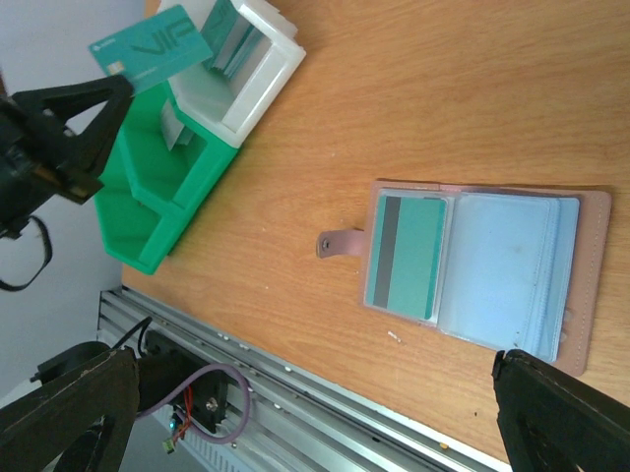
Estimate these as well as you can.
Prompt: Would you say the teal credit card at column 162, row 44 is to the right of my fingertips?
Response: No

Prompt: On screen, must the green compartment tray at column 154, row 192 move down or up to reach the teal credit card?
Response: Up

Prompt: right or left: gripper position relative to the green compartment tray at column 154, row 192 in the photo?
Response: Right

